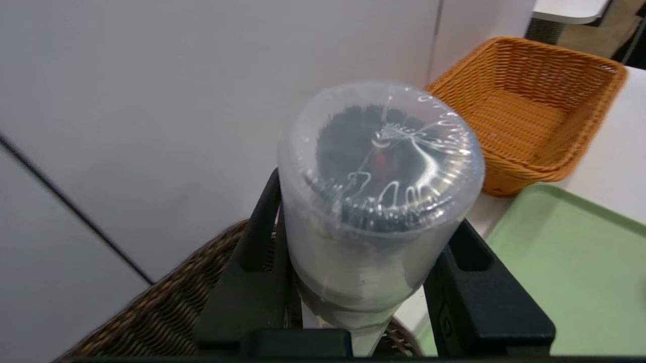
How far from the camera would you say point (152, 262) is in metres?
0.262

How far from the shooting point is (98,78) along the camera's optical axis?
0.594 feet

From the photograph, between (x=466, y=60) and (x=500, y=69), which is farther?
(x=500, y=69)

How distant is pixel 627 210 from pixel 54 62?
22.24 inches

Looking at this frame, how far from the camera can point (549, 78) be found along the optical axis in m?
0.510

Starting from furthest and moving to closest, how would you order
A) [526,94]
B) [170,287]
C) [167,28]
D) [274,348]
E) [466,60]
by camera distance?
[526,94] → [466,60] → [170,287] → [167,28] → [274,348]

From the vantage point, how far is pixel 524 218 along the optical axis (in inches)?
15.64

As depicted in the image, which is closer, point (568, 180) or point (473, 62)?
point (568, 180)

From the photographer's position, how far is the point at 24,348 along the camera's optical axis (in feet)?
0.720

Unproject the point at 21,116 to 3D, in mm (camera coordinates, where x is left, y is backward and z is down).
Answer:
(154, -165, -34)

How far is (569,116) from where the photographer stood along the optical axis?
48.6 centimetres

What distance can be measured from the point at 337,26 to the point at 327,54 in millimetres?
26

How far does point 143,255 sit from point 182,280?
0.123ft

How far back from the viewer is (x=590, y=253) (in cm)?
35.8

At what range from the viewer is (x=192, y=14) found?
0.661 feet

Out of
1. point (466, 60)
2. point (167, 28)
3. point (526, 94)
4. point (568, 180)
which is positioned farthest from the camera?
point (526, 94)

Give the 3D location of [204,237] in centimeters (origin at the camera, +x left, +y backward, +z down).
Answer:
(10.6, -29.1, 4.8)

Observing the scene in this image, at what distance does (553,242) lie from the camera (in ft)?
1.216

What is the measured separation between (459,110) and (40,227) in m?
0.530

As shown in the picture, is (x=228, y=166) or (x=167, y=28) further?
(x=228, y=166)

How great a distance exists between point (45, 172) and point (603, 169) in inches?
23.59

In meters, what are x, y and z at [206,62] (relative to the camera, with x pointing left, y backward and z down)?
(0.079, -0.222, -0.083)

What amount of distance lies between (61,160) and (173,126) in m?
0.067
